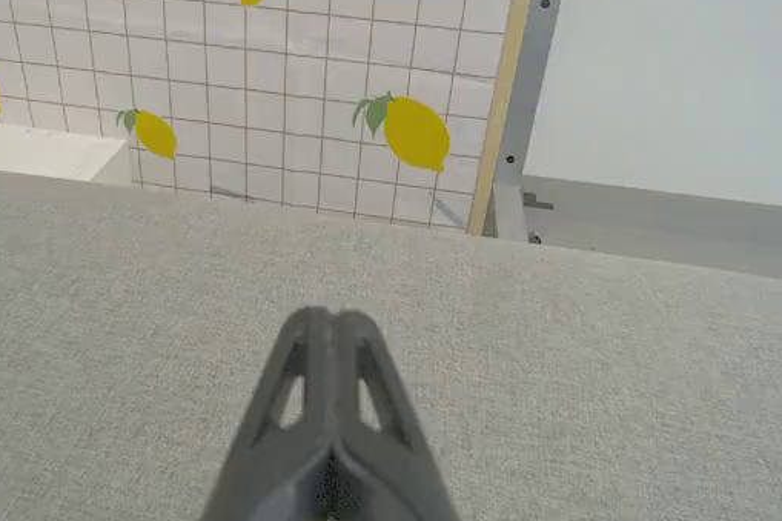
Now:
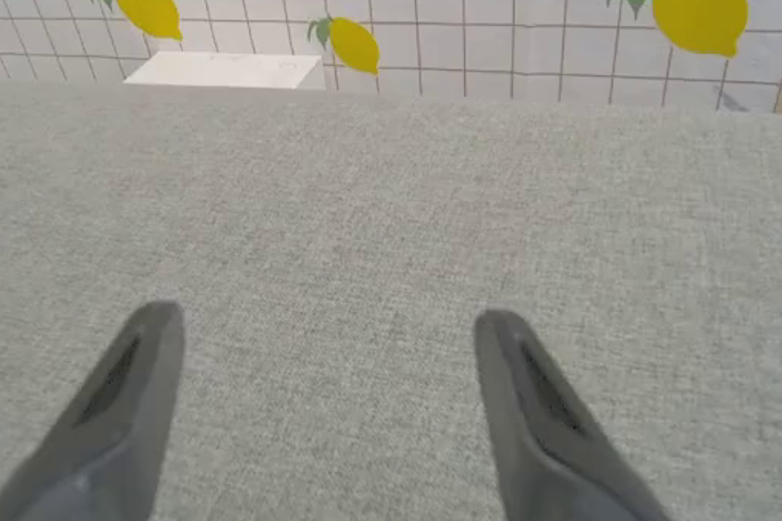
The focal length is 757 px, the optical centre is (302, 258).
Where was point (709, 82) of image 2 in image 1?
[425, 189]
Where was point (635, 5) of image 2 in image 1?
[372, 128]
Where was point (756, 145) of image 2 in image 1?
[369, 244]
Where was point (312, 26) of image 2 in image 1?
[120, 115]
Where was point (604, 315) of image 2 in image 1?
[264, 330]
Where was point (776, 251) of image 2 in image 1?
[357, 301]
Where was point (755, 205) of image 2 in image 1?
[356, 277]
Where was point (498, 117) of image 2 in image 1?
[232, 218]
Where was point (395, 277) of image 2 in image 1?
[157, 308]
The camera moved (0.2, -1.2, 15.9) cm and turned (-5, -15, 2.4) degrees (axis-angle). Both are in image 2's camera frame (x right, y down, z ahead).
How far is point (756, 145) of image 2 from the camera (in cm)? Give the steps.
Match in image 1: (369, 244)
Lens distortion: small
Corrected for the turn = (369, 244) rotated by (5, 15, -2.4) degrees = (577, 167)
Shift in x = 577 - 756 = -179 px
Pixels from centre = 577 - 302 = 275 px
Depth = (focal length * move right - pixels from centre * move ahead) / shift = (757 * 0.2 - 275 * 15.9) / (-179) = (151.4 - 4372.5) / (-179) = -4221.1 / (-179) = 23.6 cm
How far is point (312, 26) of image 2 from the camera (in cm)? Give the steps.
Match in image 1: (120, 115)
Lens distortion: small
Corrected for the turn = (120, 115) rotated by (5, 15, -2.4) degrees = (313, 54)
Shift in y = 54 - 26 = 28 px
Pixels from centre = 54 - 258 = -204 px
Depth = (focal length * move down - pixels from centre * move ahead) / shift = (757 * (-1.2) - (-204) * 15.9) / 28 = (-908.4 - (-3243.6)) / 28 = 2335.2 / 28 = 83.4 cm
